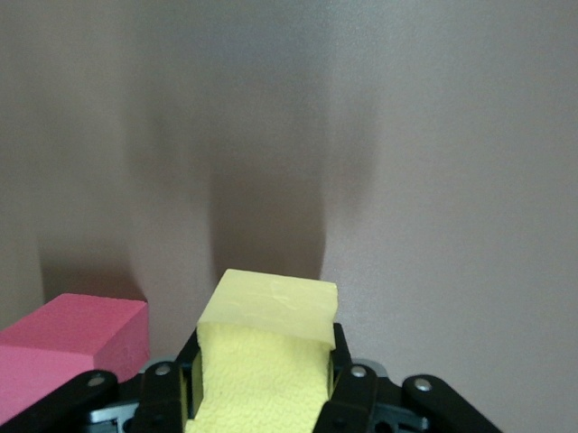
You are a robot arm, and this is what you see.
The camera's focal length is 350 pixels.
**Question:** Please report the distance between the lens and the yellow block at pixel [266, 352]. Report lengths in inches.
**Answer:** Depth: 5.3 in.

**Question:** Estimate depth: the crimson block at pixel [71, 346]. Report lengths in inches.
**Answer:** Maybe 7.1 in.

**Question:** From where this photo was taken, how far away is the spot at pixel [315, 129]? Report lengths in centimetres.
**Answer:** About 20.3 cm.

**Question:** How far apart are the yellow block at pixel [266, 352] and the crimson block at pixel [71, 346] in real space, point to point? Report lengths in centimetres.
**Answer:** That's roughly 11.6 cm.

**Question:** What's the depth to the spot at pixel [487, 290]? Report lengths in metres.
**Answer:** Around 0.218 m.

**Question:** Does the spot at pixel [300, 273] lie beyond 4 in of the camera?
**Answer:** Yes

